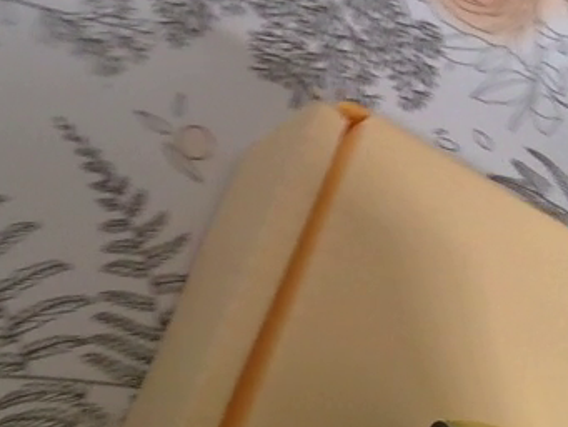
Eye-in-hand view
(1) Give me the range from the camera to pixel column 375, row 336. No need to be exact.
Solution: Pixel column 375, row 336 sits about 4 in away.
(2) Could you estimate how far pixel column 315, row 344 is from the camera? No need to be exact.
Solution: The depth is 4 in.
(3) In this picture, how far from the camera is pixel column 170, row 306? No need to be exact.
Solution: 5 in from the camera.
